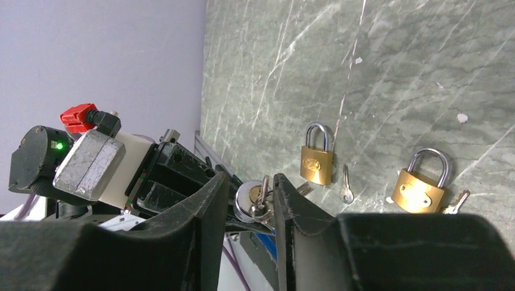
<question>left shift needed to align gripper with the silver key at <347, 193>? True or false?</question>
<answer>False.</answer>
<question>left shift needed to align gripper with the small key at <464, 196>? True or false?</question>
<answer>False.</answer>
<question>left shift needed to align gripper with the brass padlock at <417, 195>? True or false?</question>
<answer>False.</answer>
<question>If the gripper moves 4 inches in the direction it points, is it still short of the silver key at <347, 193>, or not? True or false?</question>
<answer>False.</answer>
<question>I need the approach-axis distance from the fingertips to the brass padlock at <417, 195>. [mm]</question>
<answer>About 24 millimeters.</answer>
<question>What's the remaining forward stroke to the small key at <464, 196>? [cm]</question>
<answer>About 1.4 centimeters.</answer>
